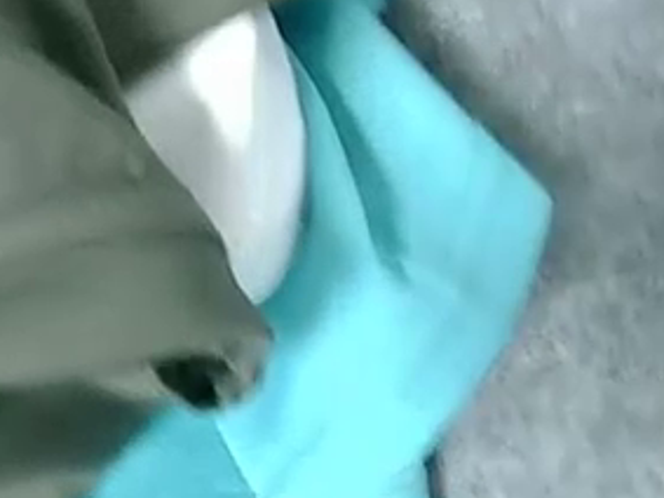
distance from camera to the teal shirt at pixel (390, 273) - 19 cm.
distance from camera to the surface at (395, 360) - 19 cm.
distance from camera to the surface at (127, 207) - 15 cm.
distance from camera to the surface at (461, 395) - 19 cm.
